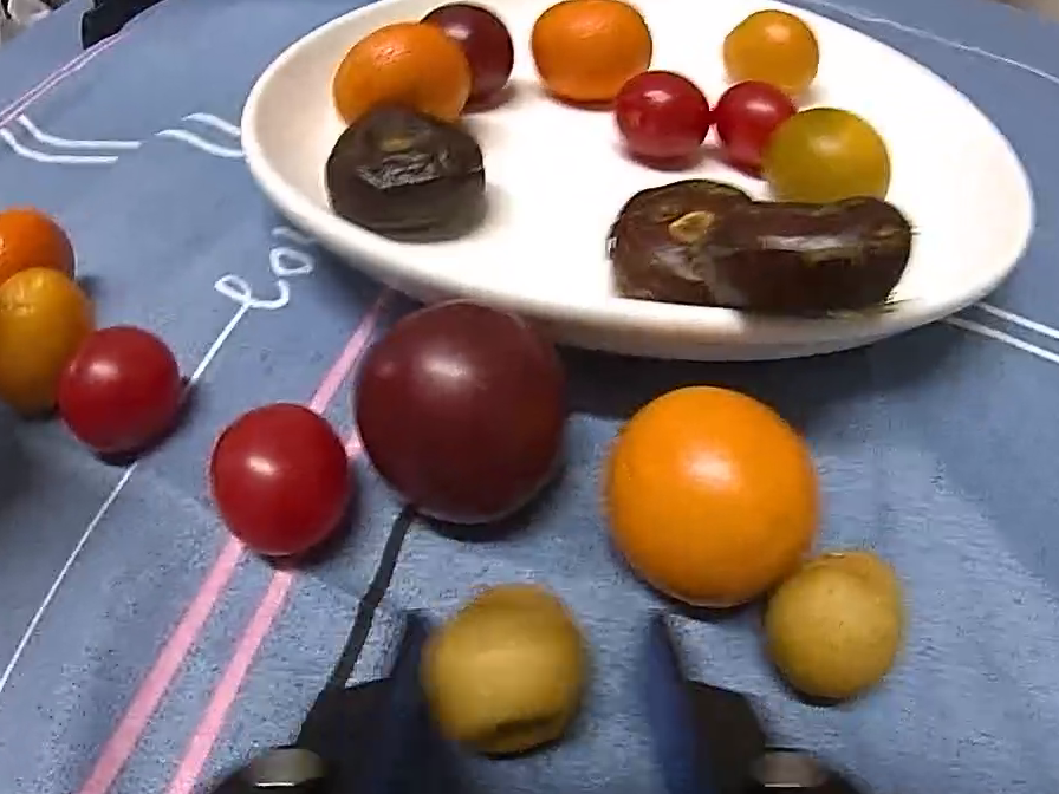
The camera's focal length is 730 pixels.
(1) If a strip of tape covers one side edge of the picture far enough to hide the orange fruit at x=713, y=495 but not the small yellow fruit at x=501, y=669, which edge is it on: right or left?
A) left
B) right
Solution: B)
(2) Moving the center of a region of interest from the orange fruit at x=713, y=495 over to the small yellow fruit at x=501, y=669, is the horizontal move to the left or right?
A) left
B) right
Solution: A)
